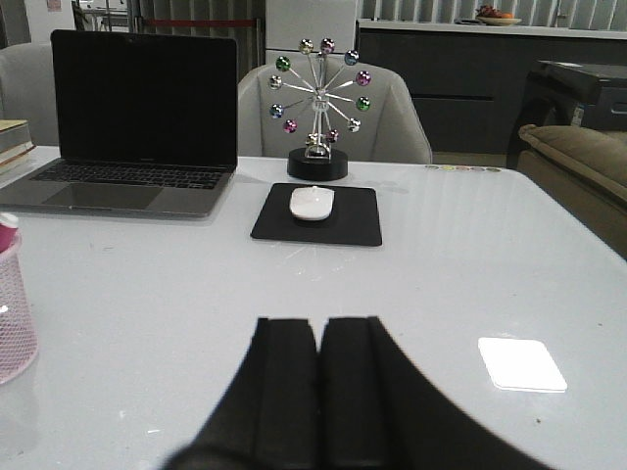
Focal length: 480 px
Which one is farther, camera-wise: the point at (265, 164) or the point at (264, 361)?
The point at (265, 164)

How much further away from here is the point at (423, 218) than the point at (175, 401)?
32.2 cm

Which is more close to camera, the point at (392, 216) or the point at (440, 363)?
The point at (440, 363)

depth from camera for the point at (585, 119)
163.5 cm

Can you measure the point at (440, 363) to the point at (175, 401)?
20.7 cm

